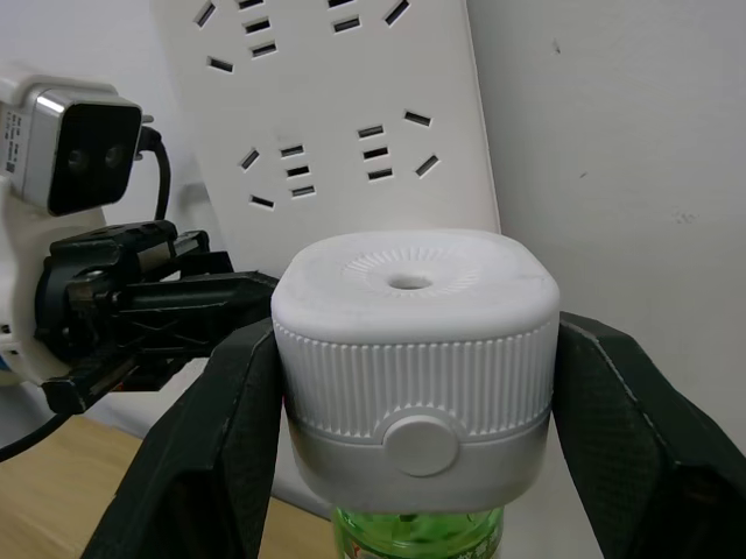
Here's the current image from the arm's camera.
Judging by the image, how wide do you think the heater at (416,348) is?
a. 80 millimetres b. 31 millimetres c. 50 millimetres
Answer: c
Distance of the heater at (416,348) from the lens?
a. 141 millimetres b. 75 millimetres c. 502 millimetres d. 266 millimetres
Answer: b
